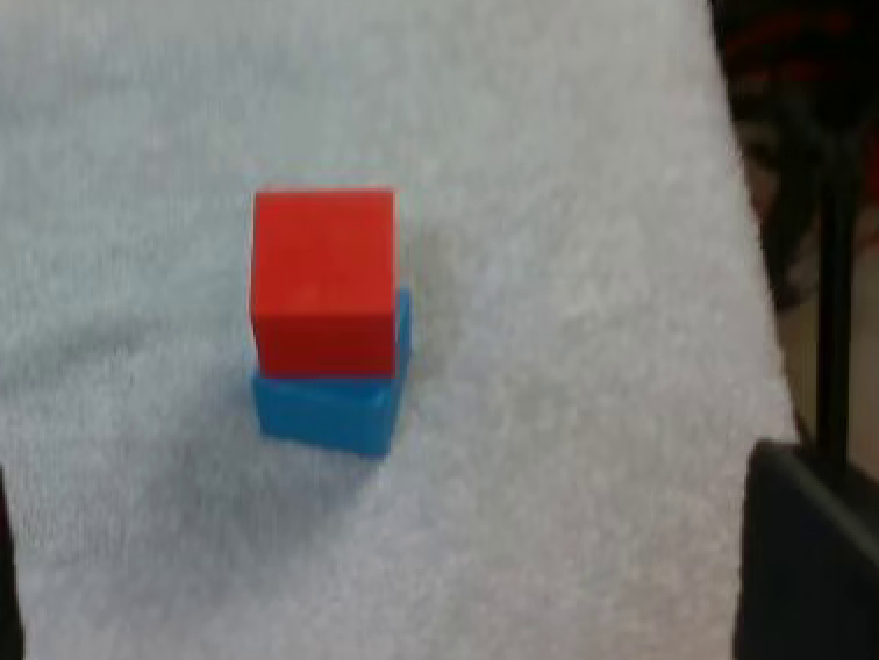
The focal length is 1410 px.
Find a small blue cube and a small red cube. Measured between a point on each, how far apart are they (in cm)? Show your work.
Small blue cube: at (349, 414), depth ≈ 41.5 cm
Small red cube: at (322, 242), depth ≈ 39.0 cm
Offset across the image ≈ 5.1 cm
Depth offset = 41.5 - 39.0 = 2.5 cm
Straight-line distance = sqrt(offset across the image^2 + depth offset^2) = sqrt(5.1^2 + 2.5^2) = 5.7 cm
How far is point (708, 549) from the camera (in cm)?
42.4
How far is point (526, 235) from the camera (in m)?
0.478
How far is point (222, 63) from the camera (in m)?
0.517
